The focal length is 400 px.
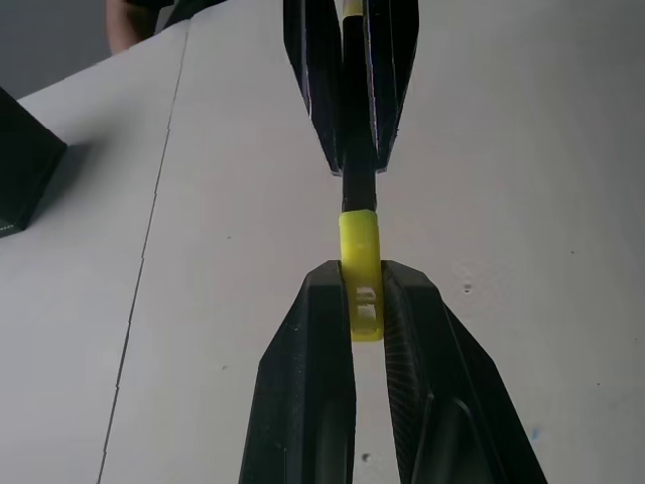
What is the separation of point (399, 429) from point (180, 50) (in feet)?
1.598

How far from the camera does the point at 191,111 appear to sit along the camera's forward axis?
357mm

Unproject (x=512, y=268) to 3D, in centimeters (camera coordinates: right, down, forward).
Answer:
(8.2, 1.1, 17.1)

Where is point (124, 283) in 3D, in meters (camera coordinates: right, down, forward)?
(-0.127, 0.025, 0.253)

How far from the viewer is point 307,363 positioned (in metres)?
0.062

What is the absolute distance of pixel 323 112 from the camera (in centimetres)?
10.2

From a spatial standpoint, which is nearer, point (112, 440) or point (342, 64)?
point (342, 64)

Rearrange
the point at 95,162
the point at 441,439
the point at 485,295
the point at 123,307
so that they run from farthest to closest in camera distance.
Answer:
the point at 95,162 > the point at 123,307 > the point at 485,295 > the point at 441,439

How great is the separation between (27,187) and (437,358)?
416mm

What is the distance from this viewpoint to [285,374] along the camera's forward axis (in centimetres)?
6.4

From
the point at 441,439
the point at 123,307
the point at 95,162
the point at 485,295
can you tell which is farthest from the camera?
the point at 95,162

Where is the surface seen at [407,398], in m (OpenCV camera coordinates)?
(0.015, 0.027, 0.068)

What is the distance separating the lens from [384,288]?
90 millimetres

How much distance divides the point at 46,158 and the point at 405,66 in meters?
0.406

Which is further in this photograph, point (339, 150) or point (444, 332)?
point (339, 150)

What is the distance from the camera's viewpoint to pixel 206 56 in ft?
1.360

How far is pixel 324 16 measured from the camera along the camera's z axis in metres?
0.101

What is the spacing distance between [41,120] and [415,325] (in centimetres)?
55.6

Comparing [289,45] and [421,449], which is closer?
[421,449]

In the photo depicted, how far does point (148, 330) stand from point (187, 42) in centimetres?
37.0

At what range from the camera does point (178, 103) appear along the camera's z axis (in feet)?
1.232

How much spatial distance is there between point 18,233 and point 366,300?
14.53 inches

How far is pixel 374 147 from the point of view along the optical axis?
0.342 ft
